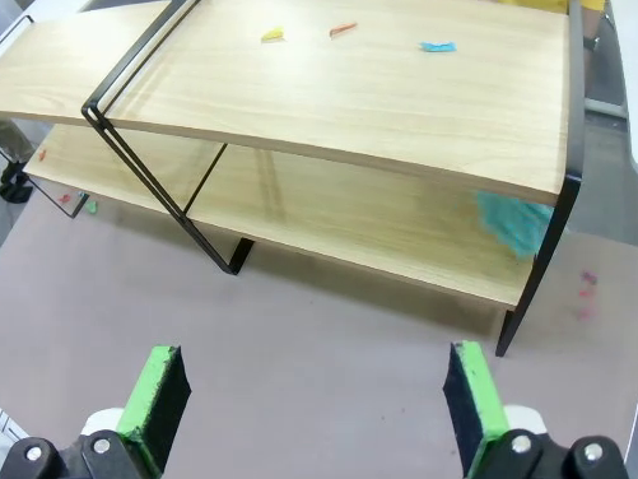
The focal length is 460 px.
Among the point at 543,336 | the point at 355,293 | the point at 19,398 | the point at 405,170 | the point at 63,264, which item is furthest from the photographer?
the point at 63,264

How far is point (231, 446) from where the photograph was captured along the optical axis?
1.890ft

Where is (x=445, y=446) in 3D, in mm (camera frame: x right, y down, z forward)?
(149, 238, 490)

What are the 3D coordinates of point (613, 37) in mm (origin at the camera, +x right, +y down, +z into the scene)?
(1345, -899, 1664)

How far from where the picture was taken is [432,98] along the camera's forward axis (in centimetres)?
31.0

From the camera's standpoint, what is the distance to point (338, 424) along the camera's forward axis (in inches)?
21.55

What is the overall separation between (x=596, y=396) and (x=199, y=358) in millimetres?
548

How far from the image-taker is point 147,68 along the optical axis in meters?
0.429

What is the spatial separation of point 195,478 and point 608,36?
2.231m

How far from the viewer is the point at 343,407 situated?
55.9 cm

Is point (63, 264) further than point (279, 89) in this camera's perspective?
Yes

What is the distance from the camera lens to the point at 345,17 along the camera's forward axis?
388 millimetres

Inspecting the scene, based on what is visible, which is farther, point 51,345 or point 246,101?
point 51,345

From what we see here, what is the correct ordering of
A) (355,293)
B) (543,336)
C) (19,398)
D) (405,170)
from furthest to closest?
(19,398)
(355,293)
(543,336)
(405,170)

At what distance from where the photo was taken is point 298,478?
524 mm

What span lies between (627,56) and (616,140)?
892mm

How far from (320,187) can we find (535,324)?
0.315 meters

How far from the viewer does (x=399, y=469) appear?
1.616 ft

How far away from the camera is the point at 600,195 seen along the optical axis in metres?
1.384

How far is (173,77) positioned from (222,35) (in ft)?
0.217

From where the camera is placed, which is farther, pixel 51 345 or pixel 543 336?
pixel 51 345

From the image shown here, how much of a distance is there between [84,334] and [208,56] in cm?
61.0

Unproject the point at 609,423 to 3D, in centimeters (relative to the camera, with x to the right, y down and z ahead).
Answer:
(33.5, 20.8, 43.0)
